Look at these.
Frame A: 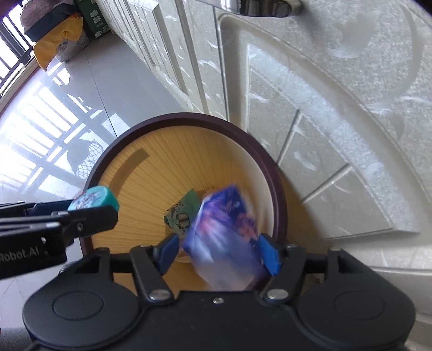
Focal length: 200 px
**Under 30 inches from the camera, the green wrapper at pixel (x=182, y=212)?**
Yes.

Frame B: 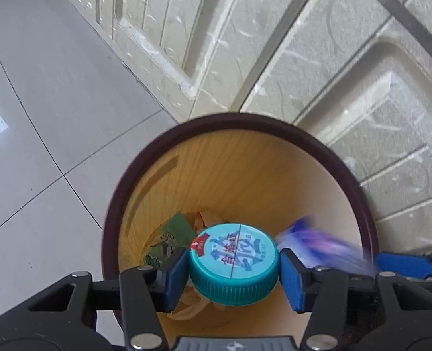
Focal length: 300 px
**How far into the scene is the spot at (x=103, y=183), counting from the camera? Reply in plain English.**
It's 18.5 inches away.

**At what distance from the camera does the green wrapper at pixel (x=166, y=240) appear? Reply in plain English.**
Depth: 15.9 inches.

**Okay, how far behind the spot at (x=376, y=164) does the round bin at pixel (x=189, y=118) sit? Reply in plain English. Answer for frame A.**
The round bin at pixel (x=189, y=118) is farther by 5.7 inches.

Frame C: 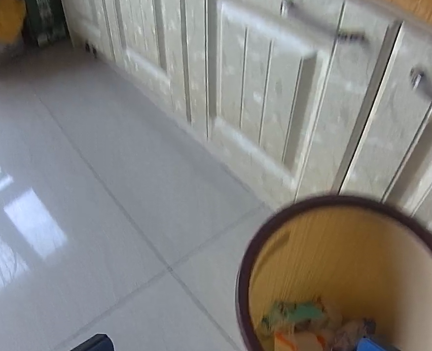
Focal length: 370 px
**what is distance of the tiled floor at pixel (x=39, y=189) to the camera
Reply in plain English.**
It's 29.9 inches away.

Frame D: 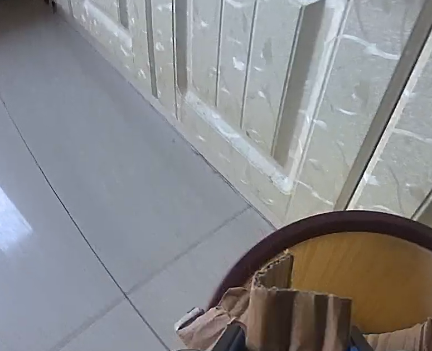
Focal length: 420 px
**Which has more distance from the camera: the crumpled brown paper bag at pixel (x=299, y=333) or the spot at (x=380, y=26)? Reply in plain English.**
The spot at (x=380, y=26) lies farther out.

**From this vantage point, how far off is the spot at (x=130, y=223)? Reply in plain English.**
Around 23.5 inches.

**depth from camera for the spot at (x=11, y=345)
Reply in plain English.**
19.0 inches.

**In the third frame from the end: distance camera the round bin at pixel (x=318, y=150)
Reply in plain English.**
Close to 10.8 inches.

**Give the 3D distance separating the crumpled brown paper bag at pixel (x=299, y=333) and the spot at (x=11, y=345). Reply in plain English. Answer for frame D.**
About 20.0 inches.

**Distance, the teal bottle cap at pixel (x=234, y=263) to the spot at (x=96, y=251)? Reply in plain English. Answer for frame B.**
It comes to 14.2 inches.

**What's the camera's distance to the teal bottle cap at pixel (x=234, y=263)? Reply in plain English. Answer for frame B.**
Roughly 5.2 inches from the viewpoint.

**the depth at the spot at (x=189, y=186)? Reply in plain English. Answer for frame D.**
About 25.0 inches from the camera.

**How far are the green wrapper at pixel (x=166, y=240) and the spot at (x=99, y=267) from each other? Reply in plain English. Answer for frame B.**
My estimate is 4.9 inches.

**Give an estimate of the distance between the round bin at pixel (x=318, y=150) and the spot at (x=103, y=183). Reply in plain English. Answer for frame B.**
I get 13.7 inches.

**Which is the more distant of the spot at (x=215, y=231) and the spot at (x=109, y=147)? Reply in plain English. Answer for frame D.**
The spot at (x=109, y=147) is further away.

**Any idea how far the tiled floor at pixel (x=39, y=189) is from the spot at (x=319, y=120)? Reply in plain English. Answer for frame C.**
Around 24.1 inches.

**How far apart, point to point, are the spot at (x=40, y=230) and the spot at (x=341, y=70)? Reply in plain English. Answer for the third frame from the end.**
Best guess: 18.2 inches.

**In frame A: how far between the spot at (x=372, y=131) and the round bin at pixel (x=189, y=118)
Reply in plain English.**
The distance is about 7.7 inches.

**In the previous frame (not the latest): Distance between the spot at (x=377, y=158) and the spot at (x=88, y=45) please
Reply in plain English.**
It comes to 39.1 inches.

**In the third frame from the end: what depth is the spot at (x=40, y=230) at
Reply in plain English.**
16.2 inches, roughly.

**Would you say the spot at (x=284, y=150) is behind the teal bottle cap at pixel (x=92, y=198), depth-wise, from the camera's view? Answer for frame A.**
Yes.

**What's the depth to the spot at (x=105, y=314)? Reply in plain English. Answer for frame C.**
Close to 22.3 inches.

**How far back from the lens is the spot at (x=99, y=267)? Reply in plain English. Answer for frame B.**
Roughly 16.5 inches.

